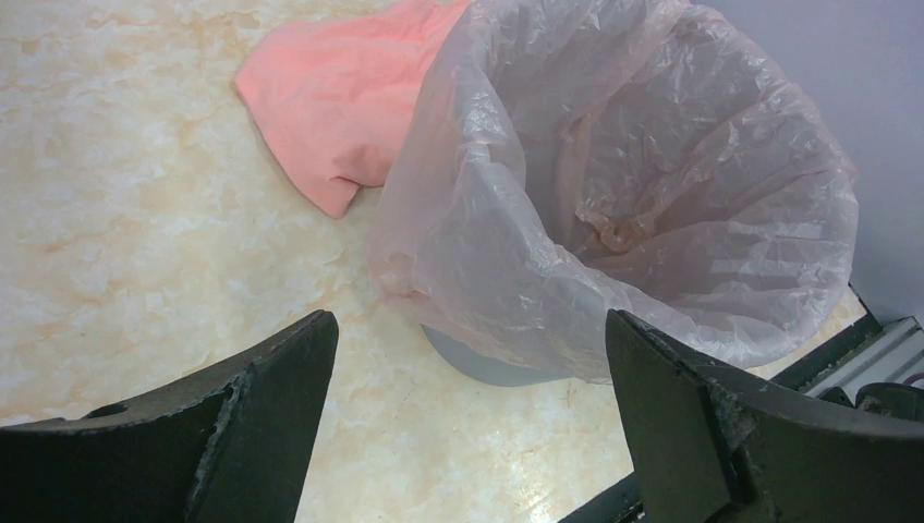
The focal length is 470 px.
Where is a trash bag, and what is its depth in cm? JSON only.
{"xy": [623, 173], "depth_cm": 41.6}
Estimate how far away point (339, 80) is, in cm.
51.8
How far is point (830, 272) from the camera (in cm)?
25.6
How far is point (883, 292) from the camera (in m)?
0.688
